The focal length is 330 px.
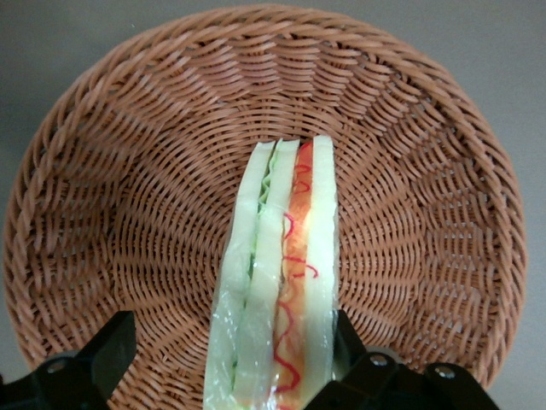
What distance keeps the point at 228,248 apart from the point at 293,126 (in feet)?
0.30

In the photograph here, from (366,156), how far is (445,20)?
0.11m

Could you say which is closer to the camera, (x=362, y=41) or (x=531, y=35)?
(x=362, y=41)

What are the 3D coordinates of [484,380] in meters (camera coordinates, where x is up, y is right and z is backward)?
(-0.101, 0.123, -0.194)

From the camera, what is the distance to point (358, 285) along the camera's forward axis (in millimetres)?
229

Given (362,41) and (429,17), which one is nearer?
(362,41)

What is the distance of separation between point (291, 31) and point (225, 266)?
123mm

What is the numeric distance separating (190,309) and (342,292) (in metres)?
0.11

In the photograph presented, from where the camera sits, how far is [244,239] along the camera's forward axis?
6.65 inches

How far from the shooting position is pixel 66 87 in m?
0.22

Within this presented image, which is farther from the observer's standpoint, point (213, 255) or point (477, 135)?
point (213, 255)

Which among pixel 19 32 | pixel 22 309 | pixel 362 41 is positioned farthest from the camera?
pixel 19 32

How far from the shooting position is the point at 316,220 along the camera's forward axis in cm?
16.9

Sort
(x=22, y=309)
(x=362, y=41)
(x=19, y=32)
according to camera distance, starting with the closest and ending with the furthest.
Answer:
(x=362, y=41) < (x=22, y=309) < (x=19, y=32)

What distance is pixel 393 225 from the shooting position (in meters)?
0.23

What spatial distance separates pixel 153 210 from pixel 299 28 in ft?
0.46

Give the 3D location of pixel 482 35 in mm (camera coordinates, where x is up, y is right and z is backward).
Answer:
(117, 140, -222)

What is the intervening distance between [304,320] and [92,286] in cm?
15.3

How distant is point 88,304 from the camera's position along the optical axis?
0.708ft

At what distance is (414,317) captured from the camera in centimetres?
23.1

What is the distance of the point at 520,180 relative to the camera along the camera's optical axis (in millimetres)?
237

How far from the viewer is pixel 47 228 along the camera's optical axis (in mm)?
189

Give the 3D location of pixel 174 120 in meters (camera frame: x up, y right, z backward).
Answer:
(0.056, -0.064, -0.209)
